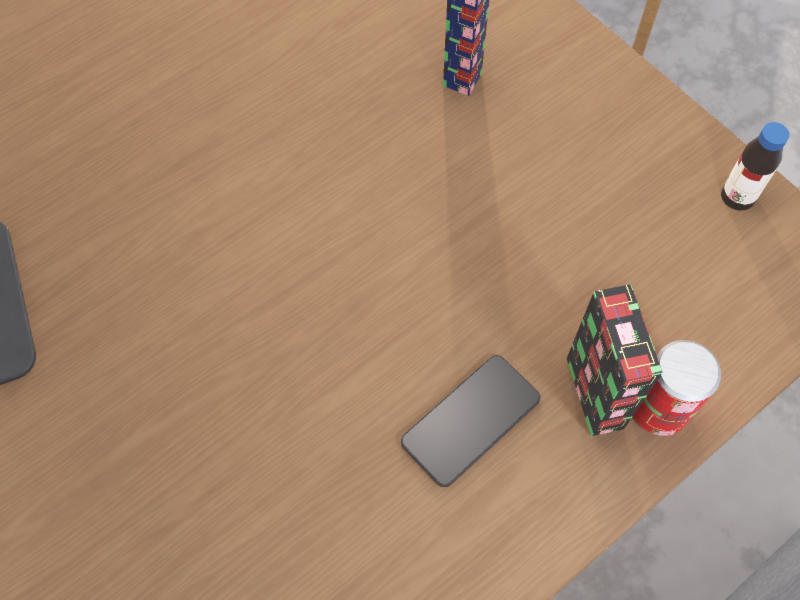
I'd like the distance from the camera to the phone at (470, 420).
40.3 inches.
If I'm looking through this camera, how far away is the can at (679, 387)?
36.1 inches.
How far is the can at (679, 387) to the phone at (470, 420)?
9.1 inches.
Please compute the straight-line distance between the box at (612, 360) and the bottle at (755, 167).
13.5 inches.
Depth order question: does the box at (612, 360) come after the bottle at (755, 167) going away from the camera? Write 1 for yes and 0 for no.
0
